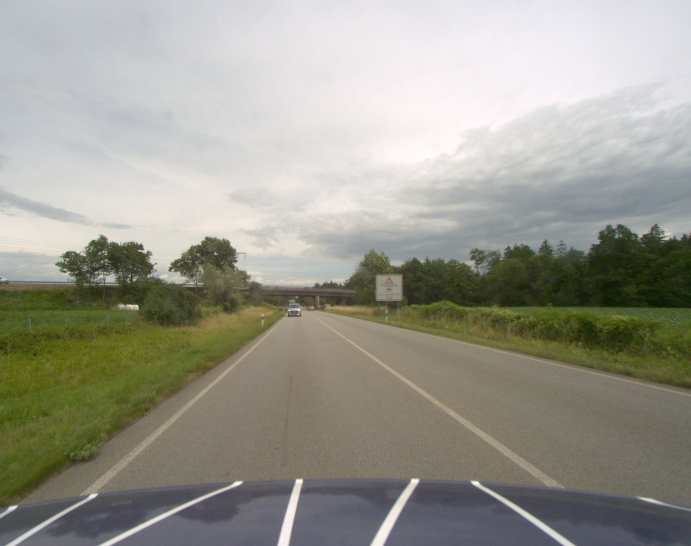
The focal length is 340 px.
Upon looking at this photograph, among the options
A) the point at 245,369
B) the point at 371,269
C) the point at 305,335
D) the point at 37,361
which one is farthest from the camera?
the point at 371,269

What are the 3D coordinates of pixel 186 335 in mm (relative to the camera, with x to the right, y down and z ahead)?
(-9969, 3865, 19917)

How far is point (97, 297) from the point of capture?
64.4 meters

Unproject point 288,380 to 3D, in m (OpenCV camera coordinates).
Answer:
(-1.29, 2.38, 7.28)

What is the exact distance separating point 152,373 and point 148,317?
646 inches

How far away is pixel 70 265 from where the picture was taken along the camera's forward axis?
58.5m

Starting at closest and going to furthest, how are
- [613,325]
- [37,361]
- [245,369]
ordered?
[245,369] < [37,361] < [613,325]

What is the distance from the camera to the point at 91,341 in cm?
1430

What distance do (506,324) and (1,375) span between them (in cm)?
2120

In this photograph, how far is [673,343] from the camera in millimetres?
12206

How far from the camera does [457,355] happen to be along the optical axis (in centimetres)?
1083

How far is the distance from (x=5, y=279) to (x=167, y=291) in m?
63.4

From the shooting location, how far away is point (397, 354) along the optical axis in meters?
11.0

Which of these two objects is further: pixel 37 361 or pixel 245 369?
pixel 37 361

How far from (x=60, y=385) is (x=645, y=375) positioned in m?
14.5

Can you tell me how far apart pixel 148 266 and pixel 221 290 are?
1442 inches

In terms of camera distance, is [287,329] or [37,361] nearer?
[37,361]

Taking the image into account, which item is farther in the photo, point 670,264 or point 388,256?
point 670,264

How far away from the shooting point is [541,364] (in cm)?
905

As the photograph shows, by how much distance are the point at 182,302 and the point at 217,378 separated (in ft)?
71.0

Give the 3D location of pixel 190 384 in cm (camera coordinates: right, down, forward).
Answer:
(-333, 238, 675)

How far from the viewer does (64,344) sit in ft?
40.6

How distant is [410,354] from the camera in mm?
10886
